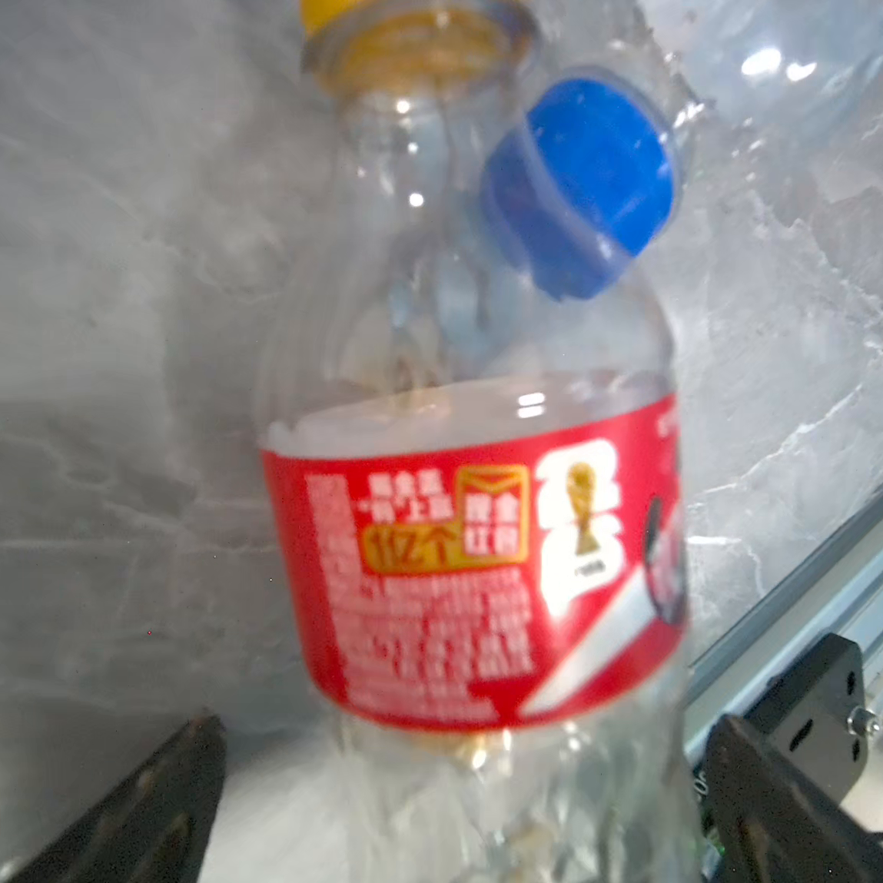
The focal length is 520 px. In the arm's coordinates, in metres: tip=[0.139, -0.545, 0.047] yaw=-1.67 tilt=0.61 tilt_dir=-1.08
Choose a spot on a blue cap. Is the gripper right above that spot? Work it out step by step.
Blue cap: pixel (585, 175)
Where the gripper would land: (401, 676)
Error right in the image ≈ 0.015 m
Error up in the image ≈ 0.092 m
Image right, in the arm's axes = (cos(yaw), sin(yaw)) = (cos(-1.67), sin(-1.67)) = (-0.099, -0.995)
Image up, in the arm's axes = (-sin(yaw), cos(yaw)) = (0.995, -0.099)
Move = error right · image right + error up · image up = 0.015 · (-0.099, -0.995) + 0.092 · (0.995, -0.099) = (0.090, -0.024) m
Goal = tip + move = (0.139, -0.545) + (0.090, -0.024) = (0.229, -0.569) m
Length of the move = √(0.090² + (-0.024)²) = 0.093 m
Lined up (within 0.02 m)? 0.093 ≥ 0.02, so no
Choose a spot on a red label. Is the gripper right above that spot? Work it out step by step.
Red label: pixel (466, 559)
Where the gripper would land: (401, 676)
Error right in the image ≈ -0.016 m, ignoring height (the point only appears right of the landing spot because of the viewpoint)
Error up in the image ≈ 0.045 m
Image right, in the arm's axes = (cos(yaw), sin(yaw)) = (cos(-1.67), sin(-1.67)) = (-0.099, -0.995)
Image up, in the arm's axes = (-sin(yaw), cos(yaw)) = (0.995, -0.099)
Move = error right · image right + error up · image up = -0.016 · (-0.099, -0.995) + 0.045 · (0.995, -0.099) = (0.046, 0.011) m
Goal = tip + move = (0.139, -0.545) + (0.046, 0.011) = (0.185, -0.534) m
Length of the move = √(0.046² + 0.011²) = 0.047 m
Lined up (within 0.02 m)? 0.047 ≥ 0.02, so no
